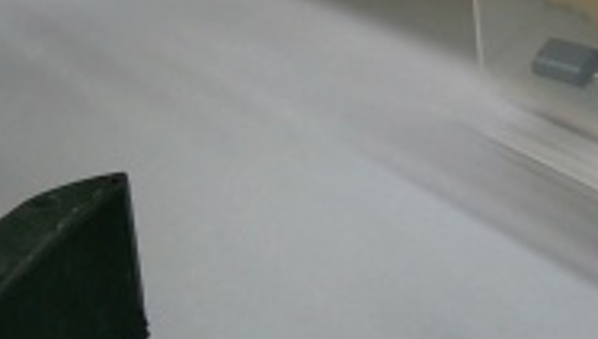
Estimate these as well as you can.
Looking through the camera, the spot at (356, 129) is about 0.255 m away.
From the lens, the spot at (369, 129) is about 0.253 m away.
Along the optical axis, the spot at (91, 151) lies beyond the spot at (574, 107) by 0.069 m.
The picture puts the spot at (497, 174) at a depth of 0.223 m.
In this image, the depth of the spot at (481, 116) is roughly 0.244 m.
